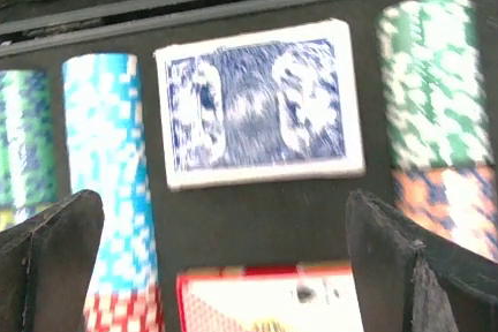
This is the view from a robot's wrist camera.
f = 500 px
How wide is the blue card deck seen at x=255, y=88, so I know how far to open the claw? Give it in inches. A rough figure will do. Number only. -> 3
How far back from the lens is the blue card deck seen at x=255, y=88? Give it in inches. A rough figure will do. Number only. -> 9
